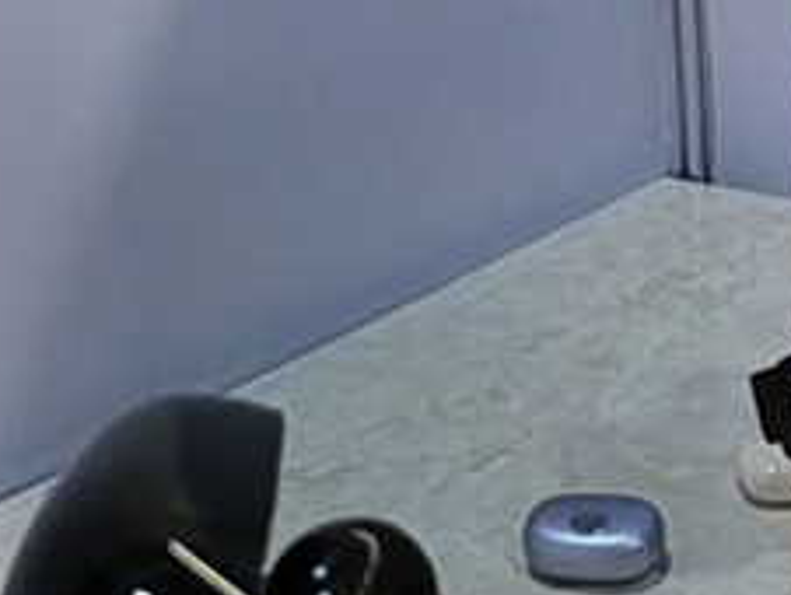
<question>For the seated earbud, the stationary target, which direction must the grey case near (600, 540) be moved horizontally in the image?
a) left
b) right</question>
<answer>a</answer>
<question>Looking at the seated earbud, would the grey case near (600, 540) have to come closer to the camera or go farther from it to end up there?
a) closer
b) farther</question>
<answer>a</answer>
<question>Is the width of the grey case near (600, 540) greater than 9cm?
a) No
b) Yes</question>
<answer>a</answer>
